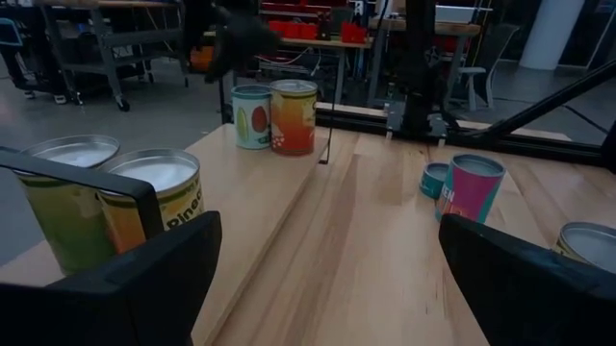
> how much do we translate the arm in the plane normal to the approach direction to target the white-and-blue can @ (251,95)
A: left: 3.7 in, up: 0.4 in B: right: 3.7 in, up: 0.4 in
A
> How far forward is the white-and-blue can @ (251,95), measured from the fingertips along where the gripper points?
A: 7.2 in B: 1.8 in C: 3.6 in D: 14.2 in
D
